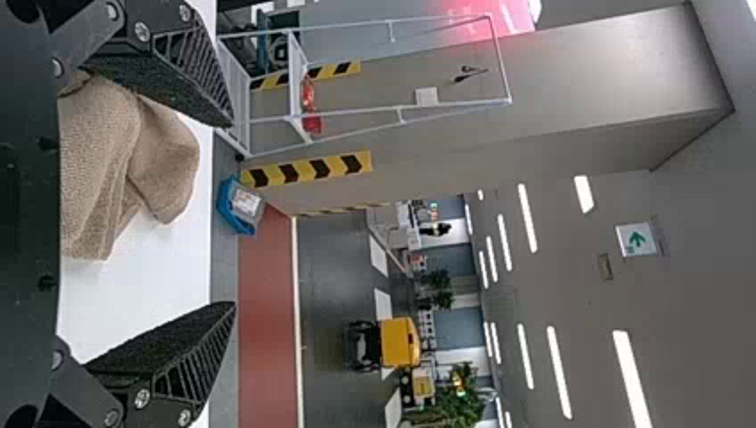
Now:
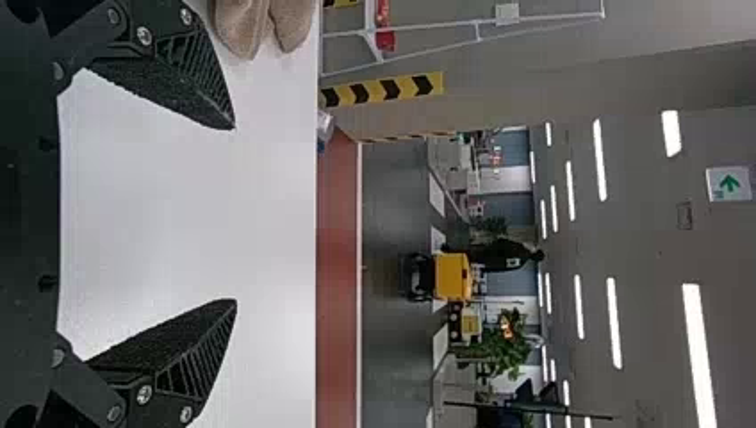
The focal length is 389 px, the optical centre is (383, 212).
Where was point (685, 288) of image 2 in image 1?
[615, 335]
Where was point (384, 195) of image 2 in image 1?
[322, 265]
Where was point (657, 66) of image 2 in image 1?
[562, 143]
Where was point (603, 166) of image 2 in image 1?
[531, 220]
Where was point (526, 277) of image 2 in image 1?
[473, 327]
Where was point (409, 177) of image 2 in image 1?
[348, 241]
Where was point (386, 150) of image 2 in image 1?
[322, 219]
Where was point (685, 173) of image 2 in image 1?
[599, 229]
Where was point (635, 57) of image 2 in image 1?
[543, 136]
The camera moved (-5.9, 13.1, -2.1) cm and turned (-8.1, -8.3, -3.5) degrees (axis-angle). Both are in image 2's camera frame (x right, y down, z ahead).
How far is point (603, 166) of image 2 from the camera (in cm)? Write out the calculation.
Match in image 1: (531, 220)
Lens distortion: small
Without the rotation = (531, 220) rotated by (8.1, 8.3, 3.5) degrees = (602, 175)
Shift in y = 175 - 166 = 9 px, too small to triangulate
Depth ≈ 578.1 cm
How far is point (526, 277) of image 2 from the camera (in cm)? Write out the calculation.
Match in image 1: (473, 327)
Lens distortion: small
Without the rotation = (473, 327) rotated by (8.1, 8.3, 3.5) degrees = (525, 280)
Shift in y = 280 - 277 = 3 px, too small to triangulate
Depth ≈ 1189.1 cm
